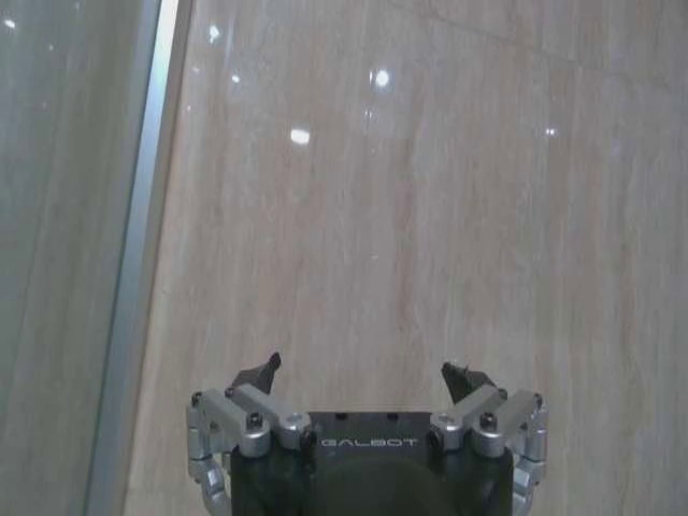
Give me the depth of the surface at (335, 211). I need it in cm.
The distance between the lens and the surface at (335, 211) is 55.4 cm.
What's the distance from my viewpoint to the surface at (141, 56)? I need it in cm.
From the viewpoint of this photo, the surface at (141, 56) is 47.8 cm away.
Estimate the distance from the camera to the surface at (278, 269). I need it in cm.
In camera coordinates, the surface at (278, 269) has a depth of 53.8 cm.
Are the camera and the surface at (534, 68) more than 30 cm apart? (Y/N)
Y.
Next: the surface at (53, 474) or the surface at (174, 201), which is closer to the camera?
When the surface at (53, 474) and the surface at (174, 201) are compared by distance to the camera, the closer is the surface at (53, 474).
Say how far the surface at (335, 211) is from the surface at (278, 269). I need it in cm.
Going straight from the surface at (335, 211) to the surface at (278, 269) covers 11.2 cm.
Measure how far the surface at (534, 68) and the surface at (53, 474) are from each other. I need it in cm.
In the real scene, the surface at (534, 68) and the surface at (53, 474) are separated by 83.6 cm, point to point.
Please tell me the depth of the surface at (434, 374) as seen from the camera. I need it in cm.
The camera sees the surface at (434, 374) at a depth of 56.2 cm.
